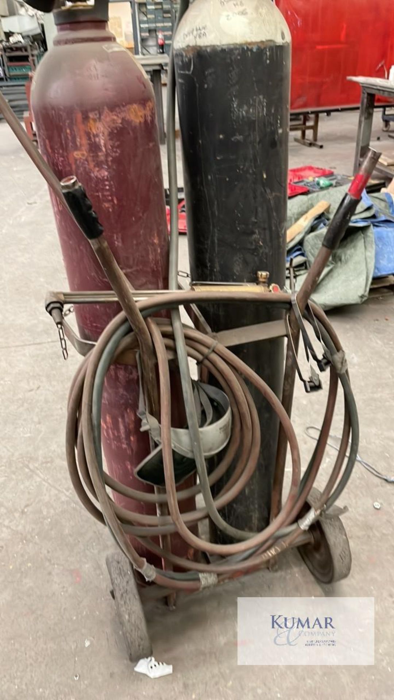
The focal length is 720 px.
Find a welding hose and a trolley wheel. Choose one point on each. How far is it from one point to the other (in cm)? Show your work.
Welding hose: at (176, 518), depth ≈ 162.3 cm
Trolley wheel: at (129, 606), depth ≈ 185.2 cm
Difference in the image plane ≈ 30.5 cm
Depth difference = 185.2 − 162.3 = 22.9 cm
Straight-line distance = √(difference in the image plane² + depth difference²) = √(30.5² + 22.9²) = 38.1 cm
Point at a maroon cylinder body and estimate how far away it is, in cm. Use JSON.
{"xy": [120, 193], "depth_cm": 155.5}
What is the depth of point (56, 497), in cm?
252.3
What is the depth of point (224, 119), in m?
1.569
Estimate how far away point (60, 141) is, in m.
1.495
